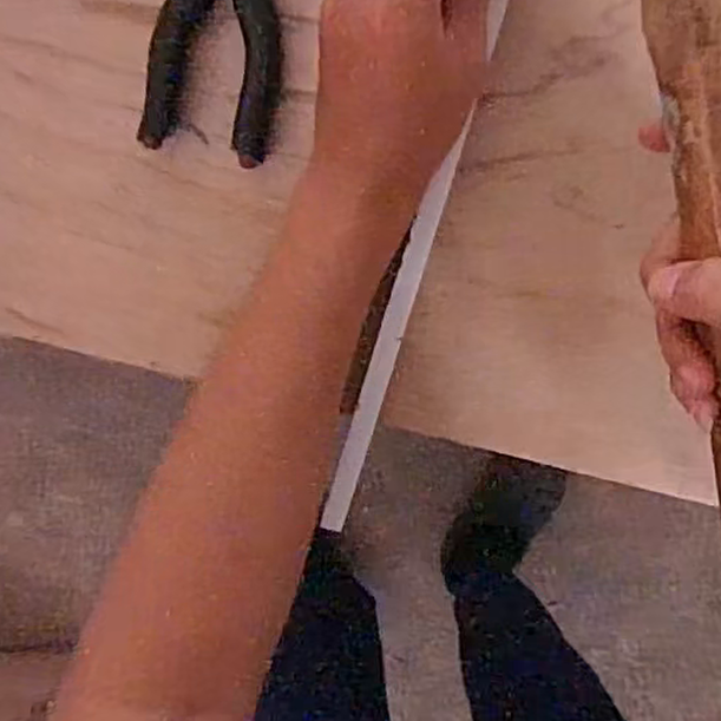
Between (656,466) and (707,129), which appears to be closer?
(707,129)

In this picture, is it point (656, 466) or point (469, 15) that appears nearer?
point (469, 15)

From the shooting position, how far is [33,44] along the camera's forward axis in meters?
0.403

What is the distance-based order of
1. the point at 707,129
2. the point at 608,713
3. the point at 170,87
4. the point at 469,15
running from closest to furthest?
the point at 707,129 → the point at 469,15 → the point at 170,87 → the point at 608,713

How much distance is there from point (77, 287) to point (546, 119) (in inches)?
9.59

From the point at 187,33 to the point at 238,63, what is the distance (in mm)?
27

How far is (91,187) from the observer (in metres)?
0.410

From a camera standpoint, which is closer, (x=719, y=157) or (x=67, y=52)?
(x=719, y=157)

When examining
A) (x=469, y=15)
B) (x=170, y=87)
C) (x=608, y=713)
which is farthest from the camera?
(x=608, y=713)

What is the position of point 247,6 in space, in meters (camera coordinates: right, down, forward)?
(-0.052, -0.163, 0.379)

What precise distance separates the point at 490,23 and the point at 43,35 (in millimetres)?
216

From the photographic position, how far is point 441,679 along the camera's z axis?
129.6cm

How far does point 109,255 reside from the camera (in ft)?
1.365

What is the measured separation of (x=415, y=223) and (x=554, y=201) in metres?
0.074

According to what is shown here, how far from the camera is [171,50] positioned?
0.382m

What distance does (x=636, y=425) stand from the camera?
414 millimetres

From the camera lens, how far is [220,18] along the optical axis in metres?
0.379

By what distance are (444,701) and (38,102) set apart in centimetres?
112.9

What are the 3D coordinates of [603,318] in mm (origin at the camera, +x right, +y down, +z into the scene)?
(120, -21, 413)

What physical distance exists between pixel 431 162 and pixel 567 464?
0.549 feet

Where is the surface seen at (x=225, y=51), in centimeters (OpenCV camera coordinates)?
(-6.2, -14.4, 38.3)

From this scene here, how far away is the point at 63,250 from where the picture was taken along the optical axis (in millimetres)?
416

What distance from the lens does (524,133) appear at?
39.5 cm
